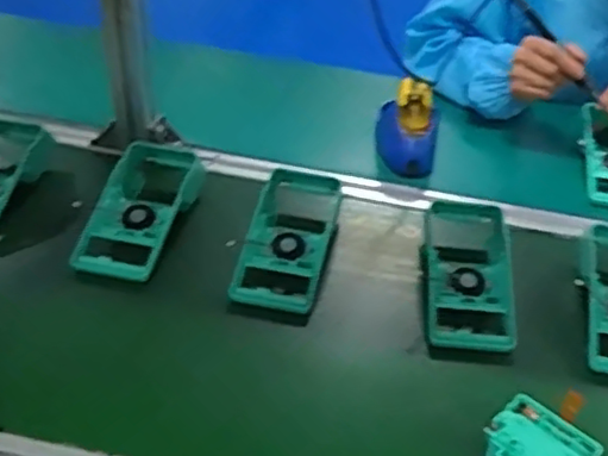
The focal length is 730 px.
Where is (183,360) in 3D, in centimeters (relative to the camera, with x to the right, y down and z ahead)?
(-13.8, 15.3, 83.9)

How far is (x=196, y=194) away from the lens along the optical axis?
806 millimetres

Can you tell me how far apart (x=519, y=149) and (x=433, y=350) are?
1.485 feet

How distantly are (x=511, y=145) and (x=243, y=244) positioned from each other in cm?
49.0

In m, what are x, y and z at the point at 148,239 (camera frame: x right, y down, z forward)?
(-0.157, 0.013, 0.746)

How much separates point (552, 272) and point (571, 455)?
1.052 feet

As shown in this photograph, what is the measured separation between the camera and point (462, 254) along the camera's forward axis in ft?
2.626

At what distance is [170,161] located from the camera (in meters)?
0.861

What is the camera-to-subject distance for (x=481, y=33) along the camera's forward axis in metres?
1.035

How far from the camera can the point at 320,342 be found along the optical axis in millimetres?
849

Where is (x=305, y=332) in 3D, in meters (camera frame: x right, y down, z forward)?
(0.002, 0.123, 0.843)

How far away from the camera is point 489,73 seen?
1.010 meters

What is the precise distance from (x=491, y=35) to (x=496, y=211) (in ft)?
1.221

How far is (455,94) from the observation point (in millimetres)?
1022

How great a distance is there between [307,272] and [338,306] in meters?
0.132

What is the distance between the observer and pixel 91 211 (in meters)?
0.759

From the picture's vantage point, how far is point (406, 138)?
0.901 meters
